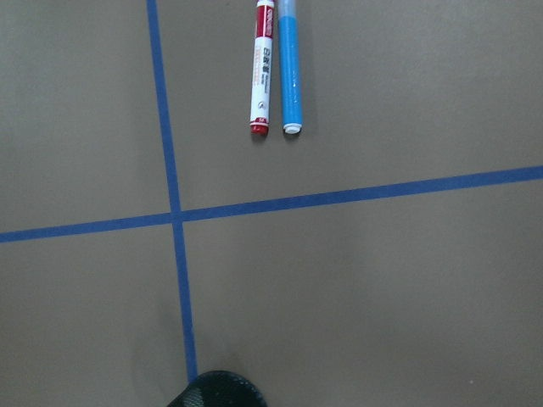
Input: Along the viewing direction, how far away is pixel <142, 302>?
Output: 35.9 cm
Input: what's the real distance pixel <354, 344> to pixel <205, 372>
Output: 13.1 cm
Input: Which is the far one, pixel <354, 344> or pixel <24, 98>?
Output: Pixel <24, 98>
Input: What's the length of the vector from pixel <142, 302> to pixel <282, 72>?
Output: 24.0 cm
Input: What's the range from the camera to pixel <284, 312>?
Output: 32.9 cm
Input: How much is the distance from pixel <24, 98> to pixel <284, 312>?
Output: 33.7 cm
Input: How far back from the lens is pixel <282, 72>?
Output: 32.8 cm
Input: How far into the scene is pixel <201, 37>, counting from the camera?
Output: 35.7 cm
